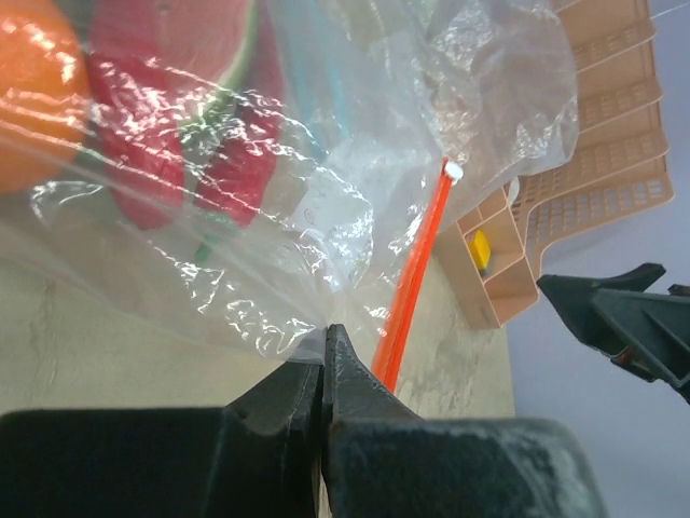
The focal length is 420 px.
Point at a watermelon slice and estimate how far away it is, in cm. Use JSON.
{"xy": [168, 59], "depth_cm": 17.5}
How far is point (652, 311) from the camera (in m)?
0.291
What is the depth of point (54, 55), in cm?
14.6
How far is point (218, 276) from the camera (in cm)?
21.1
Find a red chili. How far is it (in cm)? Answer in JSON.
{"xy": [135, 110], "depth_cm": 16.4}
